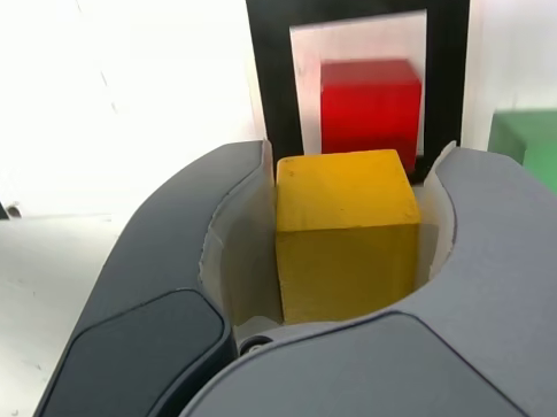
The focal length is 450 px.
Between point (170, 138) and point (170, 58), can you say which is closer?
point (170, 58)

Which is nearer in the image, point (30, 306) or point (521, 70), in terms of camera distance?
point (521, 70)

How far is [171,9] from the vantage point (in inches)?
8.00

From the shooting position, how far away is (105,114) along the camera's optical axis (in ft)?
0.767

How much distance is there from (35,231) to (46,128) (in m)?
0.075

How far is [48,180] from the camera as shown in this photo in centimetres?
25.9

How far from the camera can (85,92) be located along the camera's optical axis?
22.8cm

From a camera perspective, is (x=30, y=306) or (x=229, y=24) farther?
(x=30, y=306)

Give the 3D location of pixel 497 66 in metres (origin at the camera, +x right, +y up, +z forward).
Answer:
(0.102, 0.066, 0.205)

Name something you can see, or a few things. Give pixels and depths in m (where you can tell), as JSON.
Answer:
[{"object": "red cube", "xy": [369, 105], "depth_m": 0.180}, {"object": "yellow cube", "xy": [346, 230]}]

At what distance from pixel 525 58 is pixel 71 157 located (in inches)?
9.38

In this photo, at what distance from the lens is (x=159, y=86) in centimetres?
22.4

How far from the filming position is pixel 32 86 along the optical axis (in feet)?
0.750

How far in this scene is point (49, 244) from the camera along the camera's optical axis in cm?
28.6

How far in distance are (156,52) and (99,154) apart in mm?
70

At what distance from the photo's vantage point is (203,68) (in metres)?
0.217

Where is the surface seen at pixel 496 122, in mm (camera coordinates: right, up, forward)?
(105, 41, 214)

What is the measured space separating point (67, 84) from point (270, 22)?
0.110 m
